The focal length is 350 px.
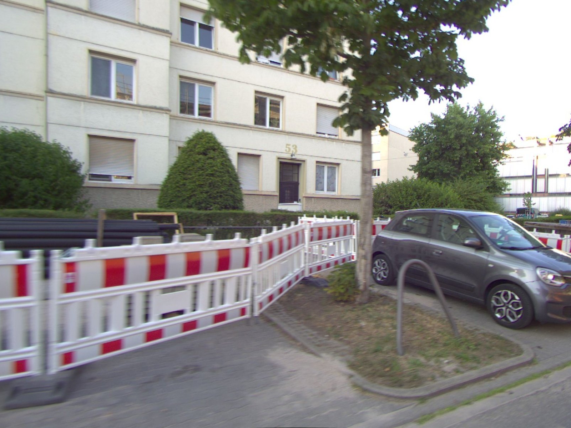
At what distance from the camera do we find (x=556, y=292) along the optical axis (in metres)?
4.38

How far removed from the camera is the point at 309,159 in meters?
18.5

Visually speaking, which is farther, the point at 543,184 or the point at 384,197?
the point at 543,184

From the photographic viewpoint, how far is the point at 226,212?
9384 millimetres

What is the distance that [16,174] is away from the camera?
9.78 m

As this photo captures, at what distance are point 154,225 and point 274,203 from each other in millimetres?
10784

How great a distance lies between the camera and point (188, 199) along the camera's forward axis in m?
10.4

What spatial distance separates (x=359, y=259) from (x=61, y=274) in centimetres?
544

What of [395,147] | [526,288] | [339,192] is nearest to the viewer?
[526,288]

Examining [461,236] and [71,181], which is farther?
[71,181]

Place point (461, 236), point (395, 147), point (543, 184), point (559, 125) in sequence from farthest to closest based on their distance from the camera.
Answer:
point (543, 184)
point (395, 147)
point (559, 125)
point (461, 236)

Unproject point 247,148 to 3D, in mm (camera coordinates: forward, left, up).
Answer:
(16899, 1810, 2991)

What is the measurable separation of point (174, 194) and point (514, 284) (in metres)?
8.82

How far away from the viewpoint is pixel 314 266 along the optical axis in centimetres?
692

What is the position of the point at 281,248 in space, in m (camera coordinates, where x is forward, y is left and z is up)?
(5.51, 0.06, -0.52)

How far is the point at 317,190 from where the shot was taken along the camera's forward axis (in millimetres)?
18735

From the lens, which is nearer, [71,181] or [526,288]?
[526,288]

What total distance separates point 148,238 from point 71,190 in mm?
9592

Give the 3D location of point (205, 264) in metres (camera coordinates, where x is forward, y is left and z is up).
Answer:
(3.96, 0.89, -0.54)

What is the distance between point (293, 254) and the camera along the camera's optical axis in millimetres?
6220

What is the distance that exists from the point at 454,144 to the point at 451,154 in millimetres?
952

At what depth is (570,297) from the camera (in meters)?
4.43

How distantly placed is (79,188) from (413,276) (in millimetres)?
12179
